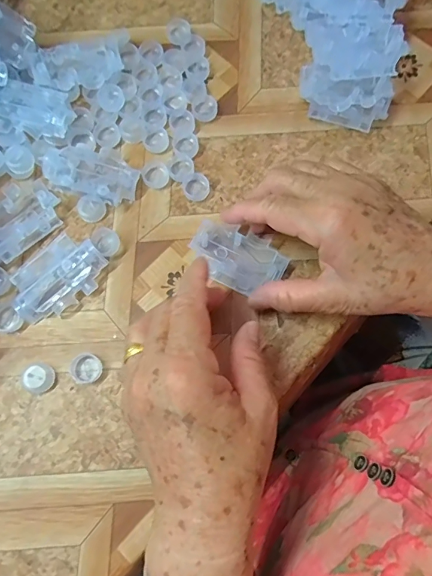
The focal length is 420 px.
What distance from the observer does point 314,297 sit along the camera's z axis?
270mm

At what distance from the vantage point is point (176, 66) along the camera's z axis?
14.20 inches

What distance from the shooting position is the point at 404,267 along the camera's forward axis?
24.4 centimetres

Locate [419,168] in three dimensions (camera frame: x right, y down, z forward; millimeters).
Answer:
(160, -94, 333)

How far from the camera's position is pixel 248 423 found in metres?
0.212

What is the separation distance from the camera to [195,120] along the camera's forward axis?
0.348 meters

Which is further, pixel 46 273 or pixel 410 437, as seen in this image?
pixel 46 273

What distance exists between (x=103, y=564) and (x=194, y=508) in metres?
0.107

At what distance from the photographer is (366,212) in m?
0.249

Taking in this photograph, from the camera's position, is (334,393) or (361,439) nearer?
(361,439)

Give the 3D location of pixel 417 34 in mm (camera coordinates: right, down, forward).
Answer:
(177, -222, 375)

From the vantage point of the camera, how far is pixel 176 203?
32.9cm

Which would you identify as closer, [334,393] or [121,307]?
[121,307]

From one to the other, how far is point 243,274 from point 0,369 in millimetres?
183

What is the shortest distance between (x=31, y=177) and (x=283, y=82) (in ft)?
0.723

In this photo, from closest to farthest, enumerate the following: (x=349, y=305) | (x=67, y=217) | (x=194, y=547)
(x=194, y=547)
(x=349, y=305)
(x=67, y=217)

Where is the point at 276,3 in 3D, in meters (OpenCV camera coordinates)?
(0.053, -0.248, 0.378)

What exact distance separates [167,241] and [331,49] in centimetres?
18.8

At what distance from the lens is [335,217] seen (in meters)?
0.244

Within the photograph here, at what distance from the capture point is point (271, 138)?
1.129 feet

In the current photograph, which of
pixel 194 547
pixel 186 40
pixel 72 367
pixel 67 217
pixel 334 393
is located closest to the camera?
pixel 194 547

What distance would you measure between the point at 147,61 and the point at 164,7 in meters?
0.064

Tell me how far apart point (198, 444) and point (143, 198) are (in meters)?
0.200
